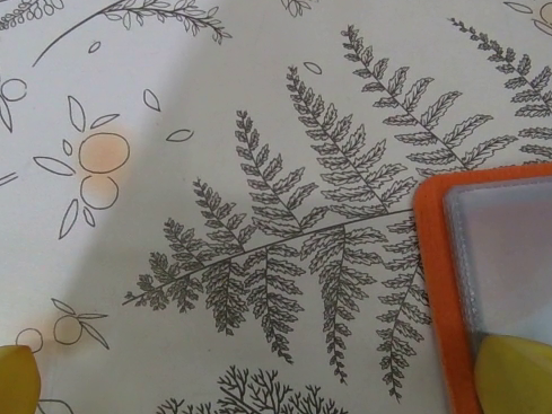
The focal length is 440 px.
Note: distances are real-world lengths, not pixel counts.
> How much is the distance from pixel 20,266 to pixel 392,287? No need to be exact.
3 in
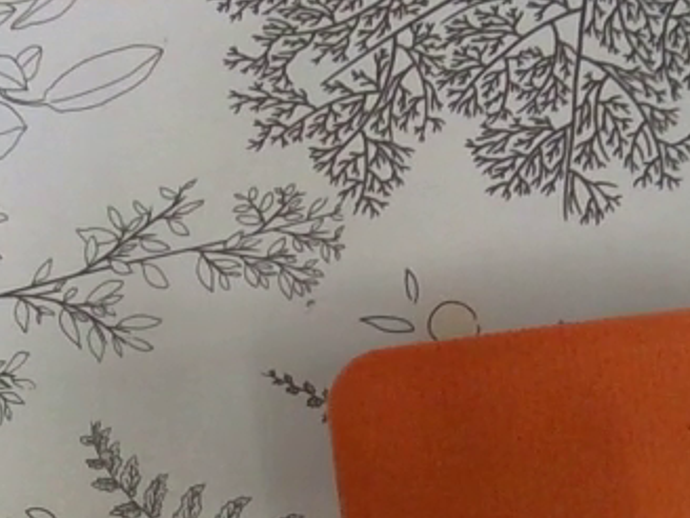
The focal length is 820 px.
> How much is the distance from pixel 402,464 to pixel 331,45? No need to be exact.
3 in
